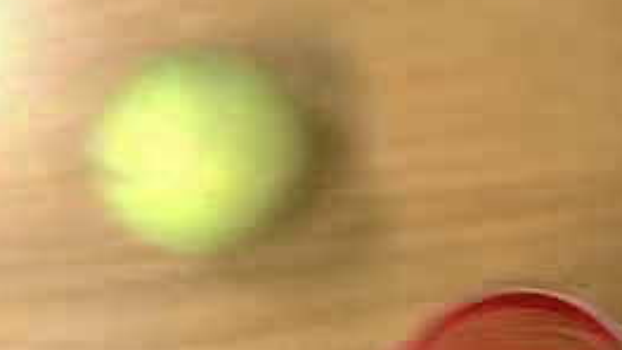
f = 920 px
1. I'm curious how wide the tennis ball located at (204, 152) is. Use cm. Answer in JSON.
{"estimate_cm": 6.4}
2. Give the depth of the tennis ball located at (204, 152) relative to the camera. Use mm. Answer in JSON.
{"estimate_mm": 268}
